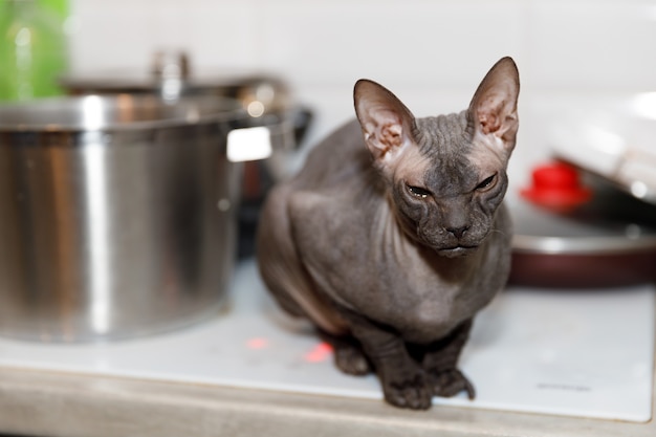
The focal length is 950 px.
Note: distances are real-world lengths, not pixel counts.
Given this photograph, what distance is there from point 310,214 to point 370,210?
0.06m

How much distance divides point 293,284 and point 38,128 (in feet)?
0.92

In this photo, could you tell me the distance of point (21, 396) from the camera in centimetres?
86

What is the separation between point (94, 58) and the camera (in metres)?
1.46

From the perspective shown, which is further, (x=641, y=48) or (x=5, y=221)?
(x=641, y=48)

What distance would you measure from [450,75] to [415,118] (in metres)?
0.59

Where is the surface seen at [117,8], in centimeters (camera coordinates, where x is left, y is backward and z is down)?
(32, -143, -31)

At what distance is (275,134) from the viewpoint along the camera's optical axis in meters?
1.10

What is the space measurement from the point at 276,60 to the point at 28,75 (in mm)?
366

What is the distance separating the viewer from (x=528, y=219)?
1.11m

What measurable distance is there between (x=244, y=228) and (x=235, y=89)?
0.59 ft

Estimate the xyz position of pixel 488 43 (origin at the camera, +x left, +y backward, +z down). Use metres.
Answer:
(-0.21, -1.25, -0.23)

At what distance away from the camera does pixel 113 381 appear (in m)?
0.87

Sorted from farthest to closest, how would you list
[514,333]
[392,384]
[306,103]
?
[306,103] > [514,333] > [392,384]

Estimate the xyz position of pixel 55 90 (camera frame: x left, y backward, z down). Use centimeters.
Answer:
(41, -142, -19)

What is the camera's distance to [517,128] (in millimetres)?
700

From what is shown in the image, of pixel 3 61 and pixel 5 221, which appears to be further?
pixel 3 61

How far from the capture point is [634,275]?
3.53 feet

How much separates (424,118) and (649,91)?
0.60 metres

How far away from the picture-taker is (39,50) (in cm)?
140

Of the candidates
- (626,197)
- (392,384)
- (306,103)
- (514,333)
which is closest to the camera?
(392,384)

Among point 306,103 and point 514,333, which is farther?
point 306,103

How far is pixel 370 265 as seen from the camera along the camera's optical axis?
2.54ft
